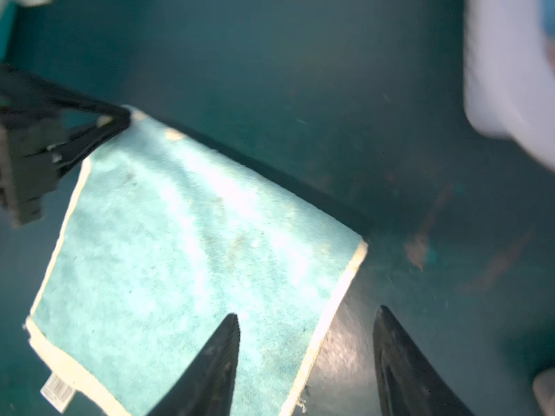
Say whether pixel (458,258) sits closer to the lens than pixel (165,224) does. (Y/N) Y
What's the distance to pixel (96,201) from the camera position? A rough figure will do. Reply in plain English. Estimated at 23 centimetres.
Quick one: pixel (71,317) or pixel (447,293), which is farther out from the camera? Reply in plain English. It's pixel (71,317).
is the camera less than 30 centimetres away from pixel (238,283)
(Y/N) Y
What is the true 3D distance from pixel (96,201) to pixel (165,224)? A rough figure will do. Reply in plain English. Looks like 8 centimetres.
distance from camera to pixel (275,213)? A rough figure will do. Reply in plain English. It's 17 centimetres away.
